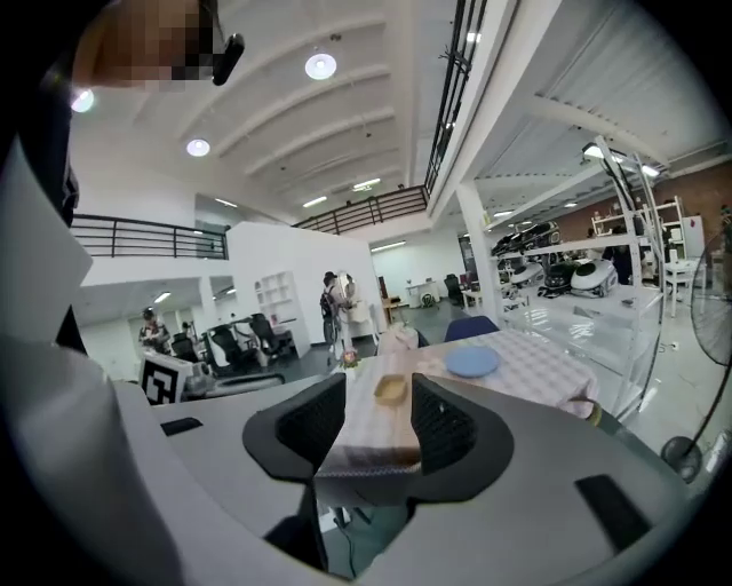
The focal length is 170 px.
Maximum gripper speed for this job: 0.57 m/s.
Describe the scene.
A black two-fingered gripper points toward a table with a checkered cloth in a large, bright room with a curved white ceiling. Desks, office chairs and a few people are in the background on the left. On the right are a clear-sided rack or partition, shelving and a standing fan.
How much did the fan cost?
The photo can't show what the fan cost.
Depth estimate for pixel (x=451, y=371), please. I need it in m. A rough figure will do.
Pixel (x=451, y=371) sits about 0.7 meters away.
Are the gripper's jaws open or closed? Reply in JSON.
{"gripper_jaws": "open"}
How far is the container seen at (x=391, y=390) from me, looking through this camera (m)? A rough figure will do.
About 0.7 meters from the camera.
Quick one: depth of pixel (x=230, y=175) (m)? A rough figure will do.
Looks like 4.3 meters.
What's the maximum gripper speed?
The maximum gripper speed is 0.57 m/s.
